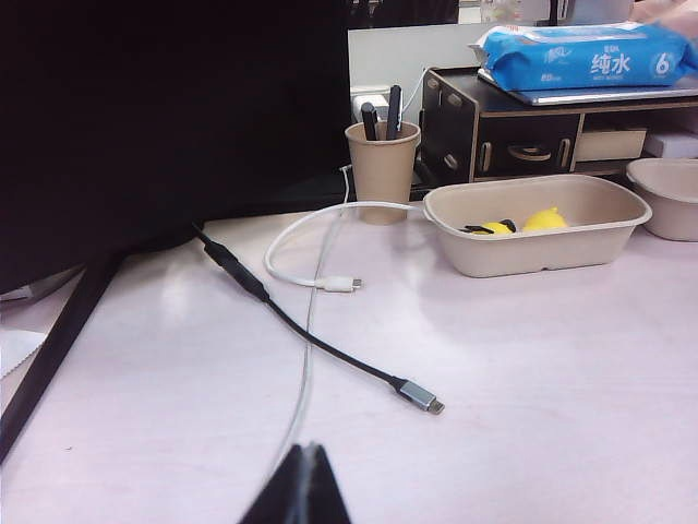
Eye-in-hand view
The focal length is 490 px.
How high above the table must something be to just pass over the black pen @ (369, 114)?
approx. 12.4cm

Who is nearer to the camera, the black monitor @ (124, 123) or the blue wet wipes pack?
the black monitor

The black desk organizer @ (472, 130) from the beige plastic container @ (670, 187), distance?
approx. 22.3cm

